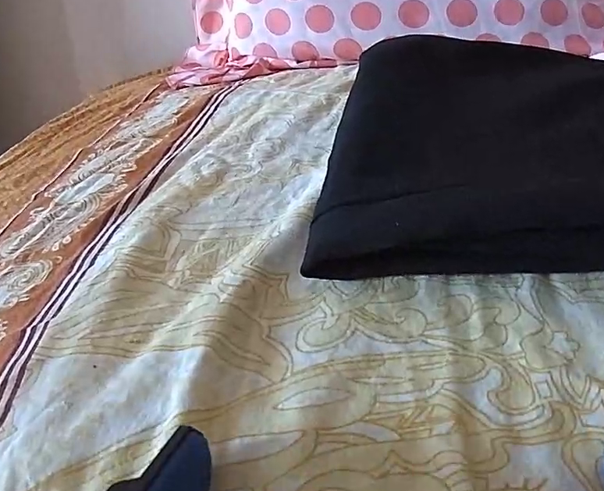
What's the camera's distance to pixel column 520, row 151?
18.2 cm

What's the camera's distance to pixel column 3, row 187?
32.4 cm

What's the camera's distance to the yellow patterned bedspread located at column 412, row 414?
11.2 cm

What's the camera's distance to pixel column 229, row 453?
11.1 cm

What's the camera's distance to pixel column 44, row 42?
63.4 cm

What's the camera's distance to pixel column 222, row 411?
12.1 cm

